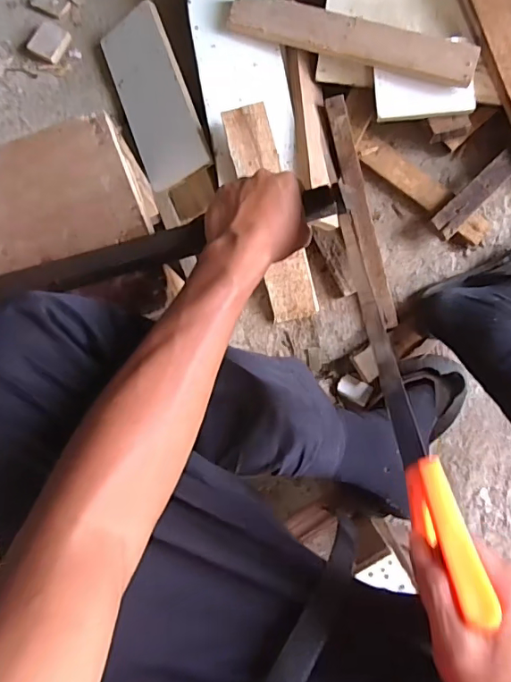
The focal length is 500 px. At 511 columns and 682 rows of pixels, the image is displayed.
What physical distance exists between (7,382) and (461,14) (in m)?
0.716

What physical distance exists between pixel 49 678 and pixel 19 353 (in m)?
0.214

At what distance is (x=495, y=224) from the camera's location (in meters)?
0.702

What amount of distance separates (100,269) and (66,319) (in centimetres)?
9.5

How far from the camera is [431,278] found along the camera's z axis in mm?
705

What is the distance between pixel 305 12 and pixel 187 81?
190 mm

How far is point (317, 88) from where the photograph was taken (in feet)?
2.264

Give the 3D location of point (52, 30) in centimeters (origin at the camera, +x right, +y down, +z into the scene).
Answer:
(-30.7, -47.1, 74.1)

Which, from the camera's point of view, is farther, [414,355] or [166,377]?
[414,355]

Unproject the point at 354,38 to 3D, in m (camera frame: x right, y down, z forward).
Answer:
(0.133, -0.409, 0.635)

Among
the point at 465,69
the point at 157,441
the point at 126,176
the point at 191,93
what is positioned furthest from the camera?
the point at 191,93

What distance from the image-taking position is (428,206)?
0.689 meters

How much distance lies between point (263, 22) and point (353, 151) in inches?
8.47

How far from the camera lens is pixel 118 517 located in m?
0.313

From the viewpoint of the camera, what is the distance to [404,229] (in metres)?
0.709

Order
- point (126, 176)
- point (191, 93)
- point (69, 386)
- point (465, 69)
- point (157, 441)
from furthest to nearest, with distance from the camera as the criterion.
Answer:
point (191, 93)
point (465, 69)
point (126, 176)
point (69, 386)
point (157, 441)

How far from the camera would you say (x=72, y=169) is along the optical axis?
508 millimetres

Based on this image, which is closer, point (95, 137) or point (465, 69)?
point (95, 137)

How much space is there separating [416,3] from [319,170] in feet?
0.914

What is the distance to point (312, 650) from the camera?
1.215 feet

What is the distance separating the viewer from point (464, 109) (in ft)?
2.106

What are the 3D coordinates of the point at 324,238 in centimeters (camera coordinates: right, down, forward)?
(9.8, -14.6, 68.8)

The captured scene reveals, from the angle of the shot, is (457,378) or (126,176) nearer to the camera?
(126,176)
